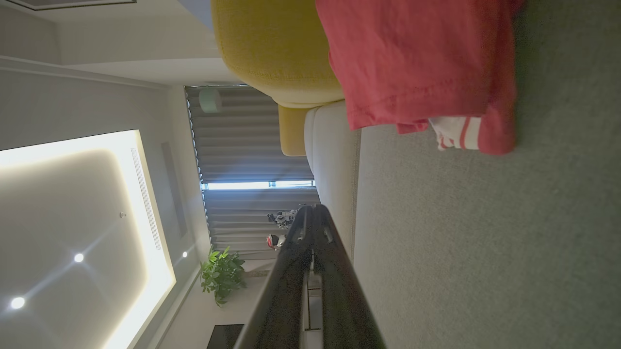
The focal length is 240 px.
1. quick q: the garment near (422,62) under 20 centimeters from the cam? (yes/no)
yes
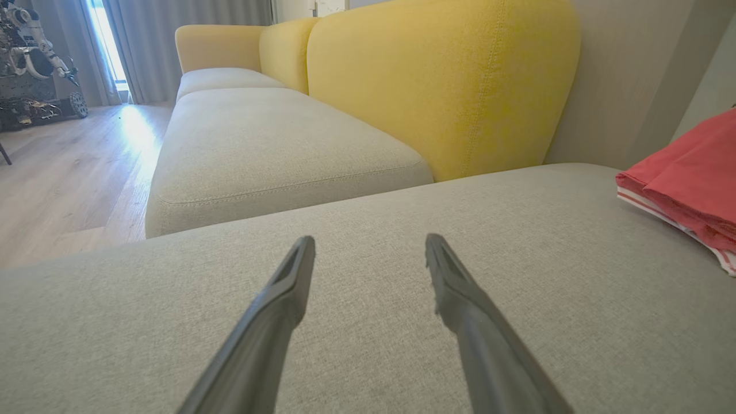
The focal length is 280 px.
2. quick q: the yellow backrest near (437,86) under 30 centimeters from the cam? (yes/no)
no
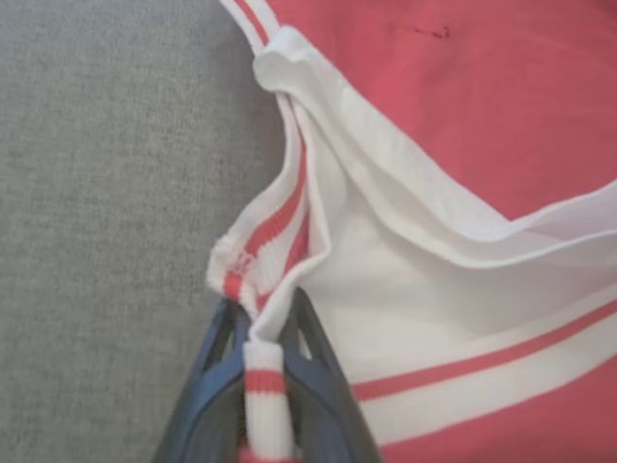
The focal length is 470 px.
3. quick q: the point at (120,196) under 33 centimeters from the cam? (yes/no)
yes
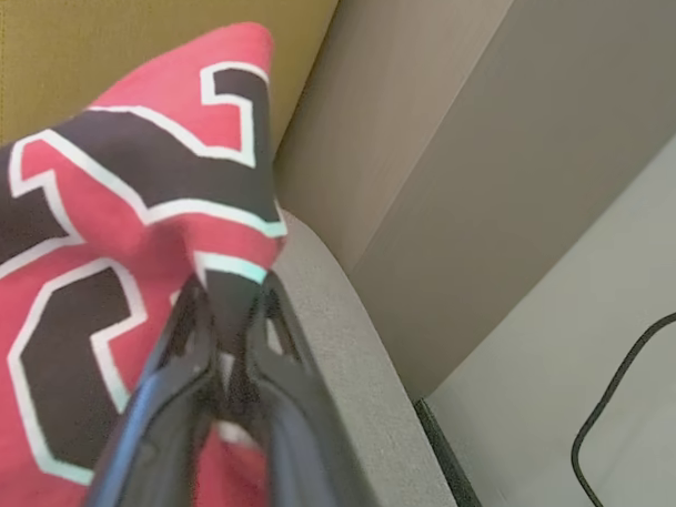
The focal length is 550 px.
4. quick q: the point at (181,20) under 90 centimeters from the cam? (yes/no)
yes
